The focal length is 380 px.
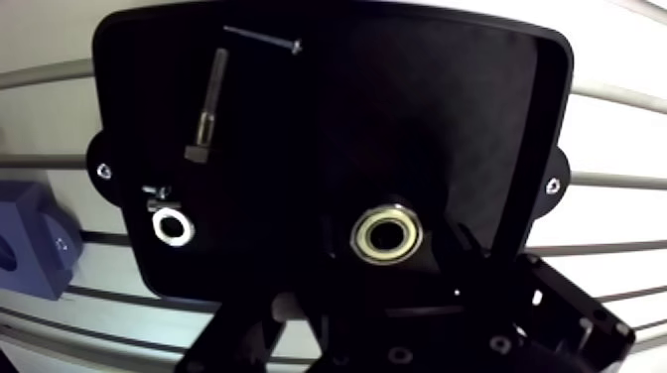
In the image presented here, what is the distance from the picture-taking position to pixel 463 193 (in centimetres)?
17.4

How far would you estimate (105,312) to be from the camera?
0.23 meters

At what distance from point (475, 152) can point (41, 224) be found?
238mm

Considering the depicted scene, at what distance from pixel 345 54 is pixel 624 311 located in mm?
304

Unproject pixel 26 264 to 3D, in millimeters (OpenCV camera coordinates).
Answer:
(-181, 46, 181)

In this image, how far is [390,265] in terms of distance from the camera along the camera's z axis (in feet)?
0.63

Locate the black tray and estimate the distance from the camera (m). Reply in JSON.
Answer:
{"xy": [328, 119], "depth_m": 0.156}

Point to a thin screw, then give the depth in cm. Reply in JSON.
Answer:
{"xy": [264, 37], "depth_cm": 13.7}

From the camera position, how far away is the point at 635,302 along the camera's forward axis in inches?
8.92

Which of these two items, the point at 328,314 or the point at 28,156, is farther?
the point at 28,156

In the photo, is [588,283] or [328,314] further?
[588,283]

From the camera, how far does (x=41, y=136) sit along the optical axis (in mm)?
167

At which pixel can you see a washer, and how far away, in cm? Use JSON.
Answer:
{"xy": [172, 227], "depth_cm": 18.5}

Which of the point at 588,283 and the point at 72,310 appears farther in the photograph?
the point at 72,310

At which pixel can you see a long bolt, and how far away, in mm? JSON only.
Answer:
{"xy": [208, 103], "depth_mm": 144}

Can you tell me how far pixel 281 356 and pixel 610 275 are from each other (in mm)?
244

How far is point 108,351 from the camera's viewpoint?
0.26 metres

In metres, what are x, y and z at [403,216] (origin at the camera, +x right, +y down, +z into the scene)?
(0.038, 0.012, 0.170)

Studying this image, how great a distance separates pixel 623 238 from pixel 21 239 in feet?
1.24

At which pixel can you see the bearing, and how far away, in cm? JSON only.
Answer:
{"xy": [387, 235], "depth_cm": 17.8}

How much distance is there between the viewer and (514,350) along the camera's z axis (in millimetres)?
78

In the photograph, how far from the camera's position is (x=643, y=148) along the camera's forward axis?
16.2 cm
